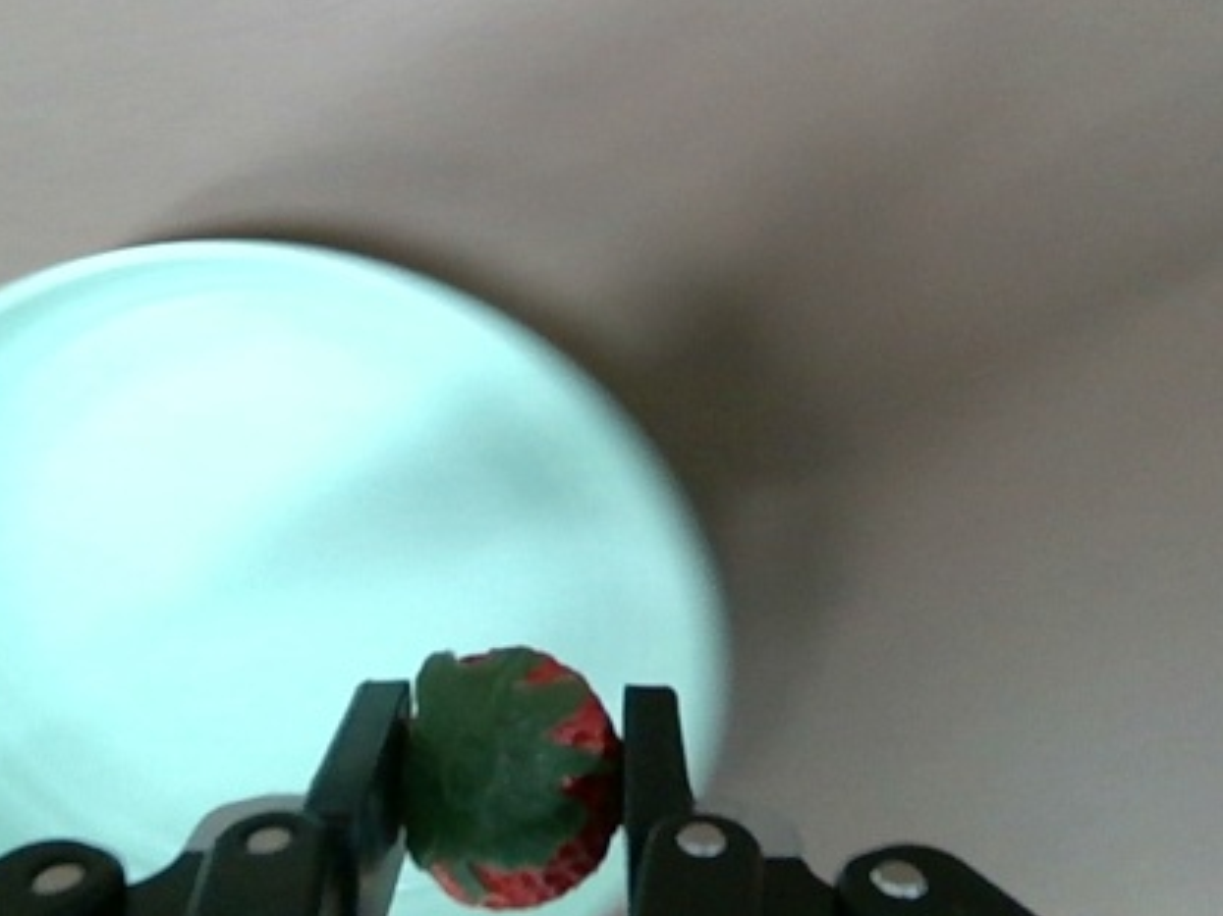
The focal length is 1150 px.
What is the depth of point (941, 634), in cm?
27.4
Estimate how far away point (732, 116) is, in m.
0.237
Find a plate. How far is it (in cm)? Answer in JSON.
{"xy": [137, 516], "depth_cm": 26.1}
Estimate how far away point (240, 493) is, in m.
0.259
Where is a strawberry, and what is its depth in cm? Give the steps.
Position in the image: (508, 781)
Edges: (512, 649), (512, 908)
Size in the image = 908 − 649 = 259 px
Physical size ≈ 3.2 cm
Distance from the camera = focal length × physical size ÷ size in the image = 1150 × 3.2 ÷ 259 = 14.2 cm
